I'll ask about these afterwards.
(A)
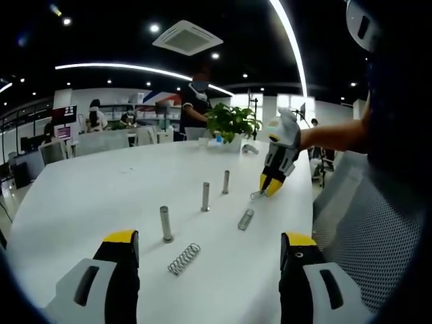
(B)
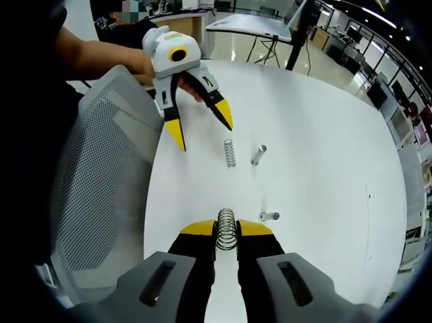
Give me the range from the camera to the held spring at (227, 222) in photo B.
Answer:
Roughly 11.8 cm.
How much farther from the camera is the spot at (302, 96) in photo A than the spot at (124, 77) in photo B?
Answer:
364.6 cm.
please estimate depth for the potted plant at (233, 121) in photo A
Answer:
Roughly 85.6 cm.
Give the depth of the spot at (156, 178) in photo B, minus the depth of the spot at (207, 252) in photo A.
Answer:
7.9 cm.
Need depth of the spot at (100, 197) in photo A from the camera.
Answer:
Roughly 26.6 cm.
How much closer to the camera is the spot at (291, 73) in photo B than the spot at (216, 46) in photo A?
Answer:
199.6 cm.
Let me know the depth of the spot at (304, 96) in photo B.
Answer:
Roughly 36.8 cm.
